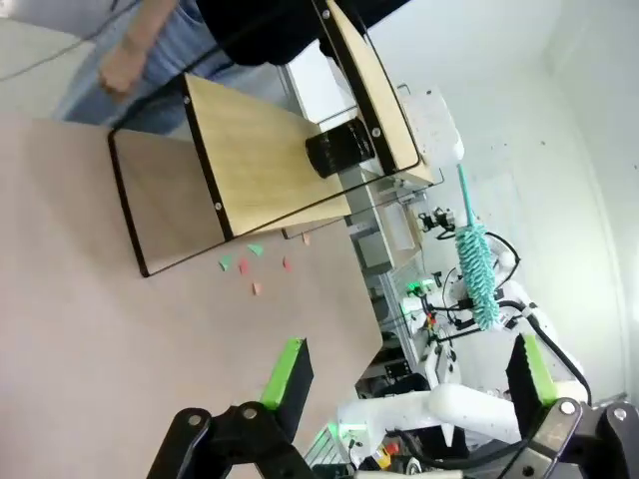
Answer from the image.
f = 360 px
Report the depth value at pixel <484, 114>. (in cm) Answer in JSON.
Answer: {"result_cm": 321.1}
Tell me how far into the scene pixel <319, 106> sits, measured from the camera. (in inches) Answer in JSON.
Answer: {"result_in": 55.7}
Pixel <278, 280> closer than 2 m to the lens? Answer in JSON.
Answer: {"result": true}
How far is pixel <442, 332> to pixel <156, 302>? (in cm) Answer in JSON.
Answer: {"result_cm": 253.9}
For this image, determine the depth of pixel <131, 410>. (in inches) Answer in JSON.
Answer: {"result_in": 13.6}
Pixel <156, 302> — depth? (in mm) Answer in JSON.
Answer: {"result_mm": 436}
